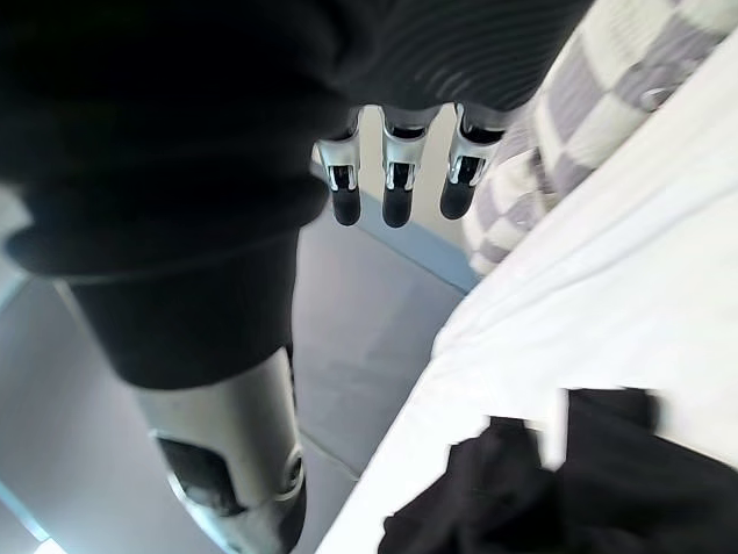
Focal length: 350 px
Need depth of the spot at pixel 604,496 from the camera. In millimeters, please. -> Maybe 137 mm.
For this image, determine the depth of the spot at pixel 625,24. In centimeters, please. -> Approximately 45.9 cm.
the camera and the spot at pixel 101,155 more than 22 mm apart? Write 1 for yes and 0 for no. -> 1
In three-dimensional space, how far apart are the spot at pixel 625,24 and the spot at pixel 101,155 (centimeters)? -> Best guess: 62.8 cm.
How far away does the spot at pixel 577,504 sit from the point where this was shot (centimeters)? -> Estimated at 14.1 cm.
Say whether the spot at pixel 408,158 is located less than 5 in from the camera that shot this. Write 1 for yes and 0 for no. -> 0
